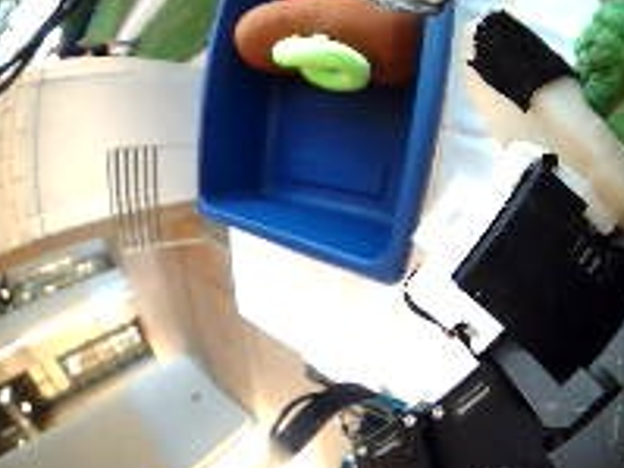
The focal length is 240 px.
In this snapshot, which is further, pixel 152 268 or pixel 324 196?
pixel 152 268

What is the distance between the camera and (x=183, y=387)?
3.010 metres

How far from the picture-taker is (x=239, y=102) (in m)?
0.257

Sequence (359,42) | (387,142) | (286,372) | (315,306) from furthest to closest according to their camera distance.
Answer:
(286,372) → (315,306) → (387,142) → (359,42)

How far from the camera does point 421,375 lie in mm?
233

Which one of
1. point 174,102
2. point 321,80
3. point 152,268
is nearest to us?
point 321,80

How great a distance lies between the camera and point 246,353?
6.938 ft

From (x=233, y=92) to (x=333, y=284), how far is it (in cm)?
25.6

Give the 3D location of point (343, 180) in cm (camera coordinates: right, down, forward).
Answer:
(3.2, -5.7, 24.8)

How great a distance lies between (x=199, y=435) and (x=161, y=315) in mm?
2206

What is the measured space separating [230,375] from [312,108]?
3128 mm

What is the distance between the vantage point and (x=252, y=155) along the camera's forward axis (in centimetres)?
29.2

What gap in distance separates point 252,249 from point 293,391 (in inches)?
76.50

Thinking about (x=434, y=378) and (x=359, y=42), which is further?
(x=434, y=378)

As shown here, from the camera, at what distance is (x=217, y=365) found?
273.4 cm

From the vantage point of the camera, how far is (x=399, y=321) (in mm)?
240

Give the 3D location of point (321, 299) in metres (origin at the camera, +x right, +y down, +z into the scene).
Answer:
(0.011, 0.087, 0.304)

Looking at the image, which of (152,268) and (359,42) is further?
(152,268)

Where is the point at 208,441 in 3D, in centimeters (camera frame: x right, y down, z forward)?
(-141.5, 256.4, 221.4)

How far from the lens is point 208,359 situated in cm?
287.7

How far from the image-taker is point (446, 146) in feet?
0.599

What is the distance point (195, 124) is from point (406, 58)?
1.408m

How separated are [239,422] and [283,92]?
3.598 meters
